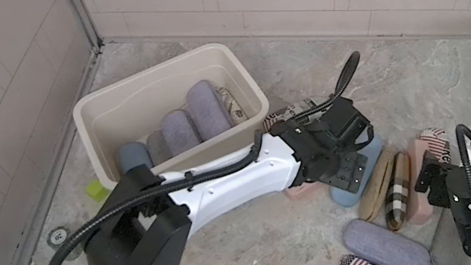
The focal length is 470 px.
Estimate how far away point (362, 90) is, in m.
1.122
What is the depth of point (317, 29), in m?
1.256
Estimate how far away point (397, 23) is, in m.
1.248
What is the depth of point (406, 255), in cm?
84.1
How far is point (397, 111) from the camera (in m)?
1.084
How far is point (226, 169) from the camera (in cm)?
52.1
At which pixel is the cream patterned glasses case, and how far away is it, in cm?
(233, 112), 99.2 cm
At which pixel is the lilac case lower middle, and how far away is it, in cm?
(180, 135), 94.5 cm
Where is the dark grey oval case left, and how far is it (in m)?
(158, 148), 0.975 m
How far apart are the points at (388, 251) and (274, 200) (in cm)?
24.0
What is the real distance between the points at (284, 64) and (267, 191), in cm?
61.4
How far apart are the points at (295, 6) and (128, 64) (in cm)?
43.8
